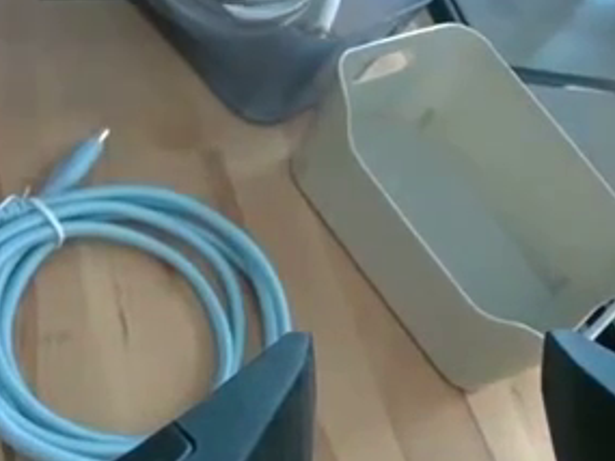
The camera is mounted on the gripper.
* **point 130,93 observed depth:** 40 cm
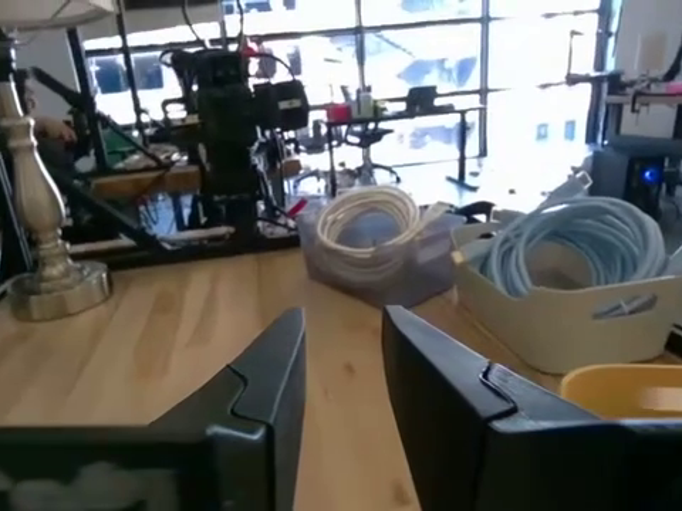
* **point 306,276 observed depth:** 64 cm
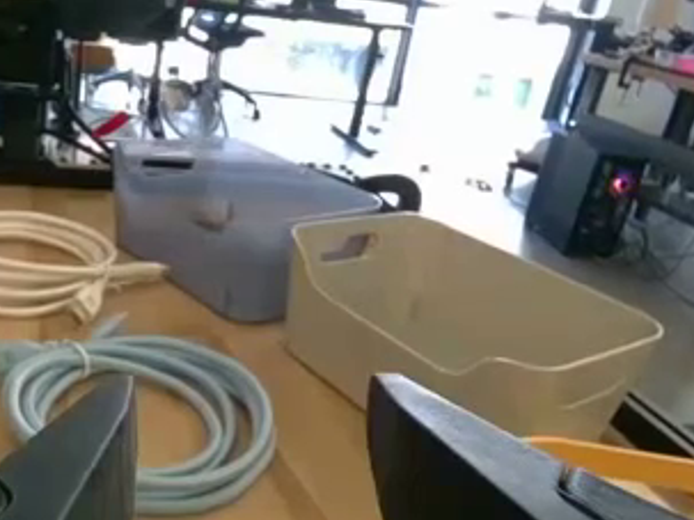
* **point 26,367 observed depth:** 37 cm
